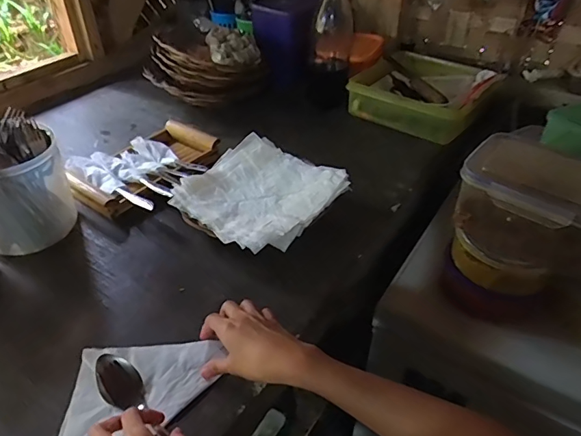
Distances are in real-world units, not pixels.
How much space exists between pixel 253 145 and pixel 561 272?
1.560 ft

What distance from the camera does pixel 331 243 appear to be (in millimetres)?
662

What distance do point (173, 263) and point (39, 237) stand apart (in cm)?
19.0

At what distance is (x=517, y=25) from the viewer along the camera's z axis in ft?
3.29

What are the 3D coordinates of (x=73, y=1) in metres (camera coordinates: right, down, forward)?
(-0.485, -0.483, 0.996)

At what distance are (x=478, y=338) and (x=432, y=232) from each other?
181 millimetres

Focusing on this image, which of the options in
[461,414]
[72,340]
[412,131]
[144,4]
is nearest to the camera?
[461,414]

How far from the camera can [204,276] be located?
602 millimetres

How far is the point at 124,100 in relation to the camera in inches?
39.86

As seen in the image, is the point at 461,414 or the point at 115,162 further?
the point at 115,162

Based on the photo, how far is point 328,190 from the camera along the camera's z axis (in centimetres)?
67.0

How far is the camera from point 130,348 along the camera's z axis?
49.2 centimetres

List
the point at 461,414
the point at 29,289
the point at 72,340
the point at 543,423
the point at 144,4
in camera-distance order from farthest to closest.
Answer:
the point at 144,4
the point at 543,423
the point at 29,289
the point at 72,340
the point at 461,414

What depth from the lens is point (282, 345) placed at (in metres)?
0.42

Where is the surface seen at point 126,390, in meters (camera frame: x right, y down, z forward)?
(-0.167, 0.175, 0.455)

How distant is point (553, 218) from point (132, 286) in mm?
512

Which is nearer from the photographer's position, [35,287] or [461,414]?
[461,414]

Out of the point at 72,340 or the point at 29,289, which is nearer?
the point at 72,340

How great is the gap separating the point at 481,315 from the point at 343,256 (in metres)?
0.22

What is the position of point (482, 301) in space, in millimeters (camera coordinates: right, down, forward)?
(272, 119, 672)

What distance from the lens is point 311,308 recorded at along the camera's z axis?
572mm

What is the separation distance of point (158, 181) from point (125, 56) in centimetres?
51.9

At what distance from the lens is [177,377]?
475mm
